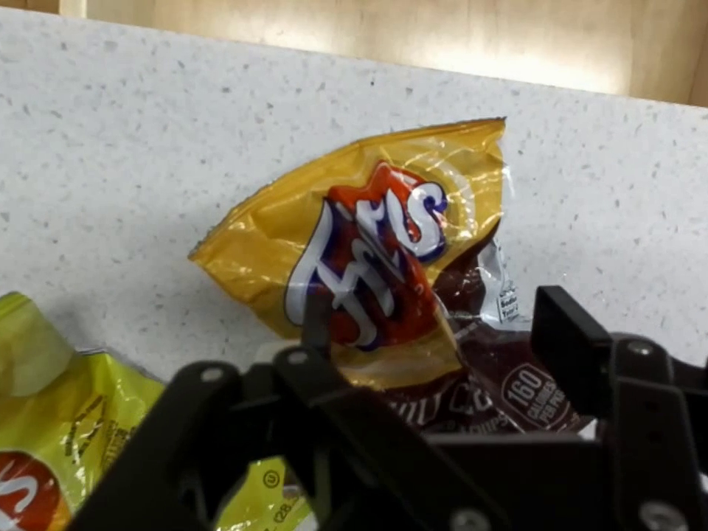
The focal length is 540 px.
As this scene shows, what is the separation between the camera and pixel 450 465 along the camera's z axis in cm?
8.1

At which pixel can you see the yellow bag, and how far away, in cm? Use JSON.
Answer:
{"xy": [7, 428], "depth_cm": 16.3}

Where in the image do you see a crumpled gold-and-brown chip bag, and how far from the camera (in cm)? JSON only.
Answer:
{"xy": [369, 251], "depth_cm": 17.5}

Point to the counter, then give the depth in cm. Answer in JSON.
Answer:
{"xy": [80, 147], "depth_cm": 19.2}

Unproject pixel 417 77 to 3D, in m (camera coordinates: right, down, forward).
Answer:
(0.022, -0.067, 0.192)

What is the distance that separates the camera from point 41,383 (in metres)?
0.17

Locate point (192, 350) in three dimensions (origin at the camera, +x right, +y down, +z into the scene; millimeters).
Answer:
(-63, 33, 209)

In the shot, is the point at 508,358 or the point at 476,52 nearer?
the point at 508,358

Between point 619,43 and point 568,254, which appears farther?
point 619,43

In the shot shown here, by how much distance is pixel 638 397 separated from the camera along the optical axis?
100mm

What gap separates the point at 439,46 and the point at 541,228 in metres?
0.19

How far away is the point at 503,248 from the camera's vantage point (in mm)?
207

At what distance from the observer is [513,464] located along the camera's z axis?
0.303 ft

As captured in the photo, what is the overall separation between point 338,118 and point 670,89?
262 mm

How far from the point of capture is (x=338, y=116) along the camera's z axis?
7.63 inches

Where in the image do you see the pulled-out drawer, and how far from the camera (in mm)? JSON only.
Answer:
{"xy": [405, 29], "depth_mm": 341}

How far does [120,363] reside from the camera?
0.20 m

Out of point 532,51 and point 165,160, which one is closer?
point 165,160

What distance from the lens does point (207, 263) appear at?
0.17 metres

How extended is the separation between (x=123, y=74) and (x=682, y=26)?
33.3cm

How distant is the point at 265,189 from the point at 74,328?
0.10 m
